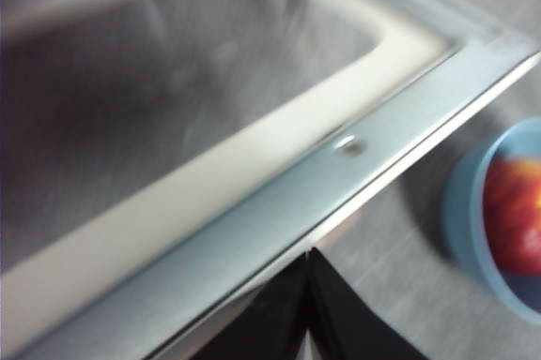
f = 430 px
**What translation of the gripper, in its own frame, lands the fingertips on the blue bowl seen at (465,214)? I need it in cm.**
9.3 cm to the right, then 5.1 cm down, then 12.2 cm forward

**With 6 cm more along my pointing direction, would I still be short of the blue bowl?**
Yes

